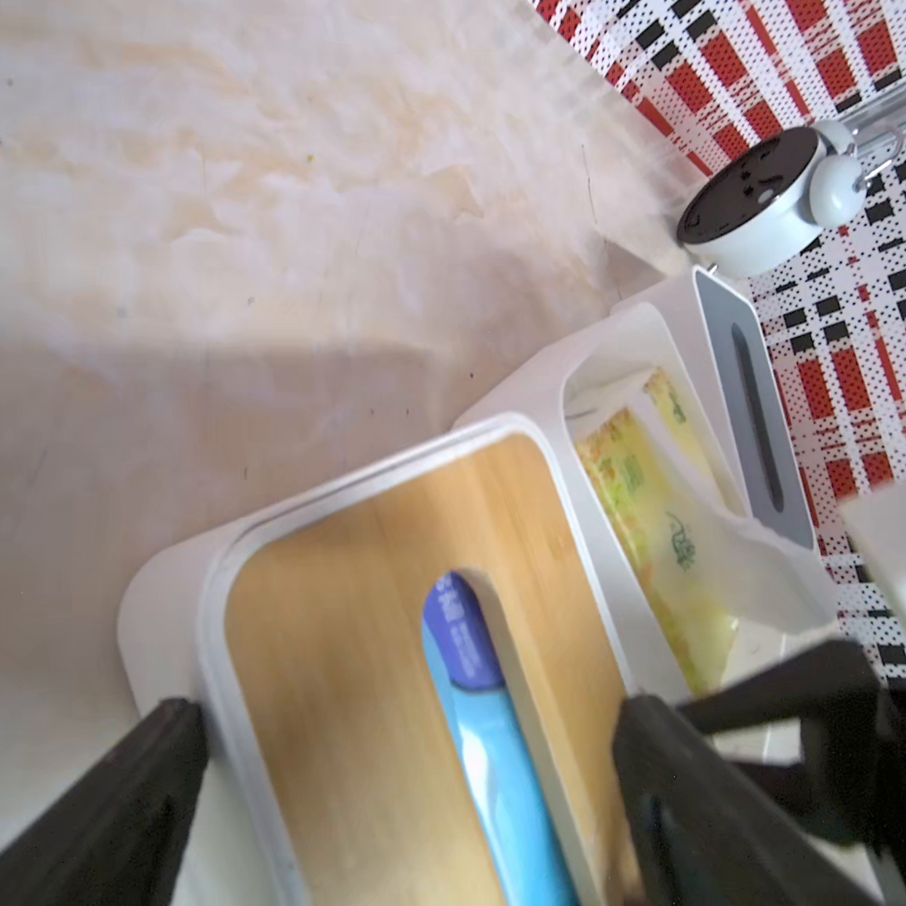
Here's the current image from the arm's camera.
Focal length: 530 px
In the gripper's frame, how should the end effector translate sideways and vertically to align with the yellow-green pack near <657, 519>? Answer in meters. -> 0.104 m to the right; 0.041 m down
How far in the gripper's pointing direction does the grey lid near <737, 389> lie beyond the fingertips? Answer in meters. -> Around 0.238 m
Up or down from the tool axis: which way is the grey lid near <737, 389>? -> Down
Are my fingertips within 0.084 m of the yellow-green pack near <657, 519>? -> Nope
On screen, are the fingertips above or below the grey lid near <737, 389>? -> Below
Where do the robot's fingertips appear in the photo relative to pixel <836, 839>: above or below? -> Above
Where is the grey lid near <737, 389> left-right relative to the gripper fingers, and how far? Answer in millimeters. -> 203 mm to the right
